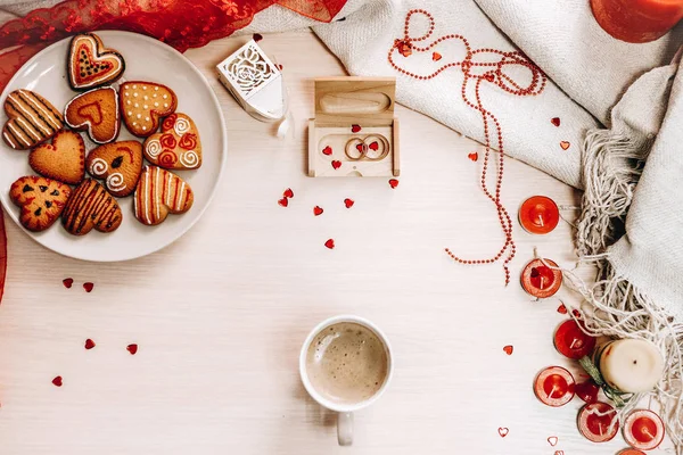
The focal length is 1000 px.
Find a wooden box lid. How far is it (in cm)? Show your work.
Location: (355, 100)
Opposite edges: (315, 100), (394, 99)
Size in the image = √((394 - 315)² + (100 - 99)²) = 79 px
Real size ≈ 7.9 cm
Distance from the camera = focal length · real size / size in the image = 1000 · 7.9 / 79 = 100.0 cm
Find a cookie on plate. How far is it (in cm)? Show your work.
Location: (39, 200)
Opposite edges: (9, 191), (63, 208)
Size in the image = √((63 - 9)² + (208 - 191)²) = 57 px
Real size ≈ 5.4 cm
Distance from the camera = focal length · real size / size in the image = 1000 · 5.4 / 57 = 94.7 cm
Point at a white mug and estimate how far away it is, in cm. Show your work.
Location: (344, 406)
Opposite edges: (343, 445), (346, 315)
Size in the image = √((346 - 343)² + (445 - 315)²) = 130 px
Real size ≈ 12.2 cm
Distance from the camera = focal length · real size / size in the image = 1000 · 12.2 / 130 = 93.8 cm
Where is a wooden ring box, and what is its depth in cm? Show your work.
Location: (342, 121)
Opposite edges: (339, 176), (365, 77)
Size in the image = √((365 - 339)² + (176 - 77)²) = 102 px
Real size ≈ 10.4 cm
Distance from the camera = focal length · real size / size in the image = 1000 · 10.4 / 102 = 102.0 cm
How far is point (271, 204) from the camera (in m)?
1.019
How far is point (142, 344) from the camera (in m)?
1.000
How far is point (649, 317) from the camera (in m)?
1.000
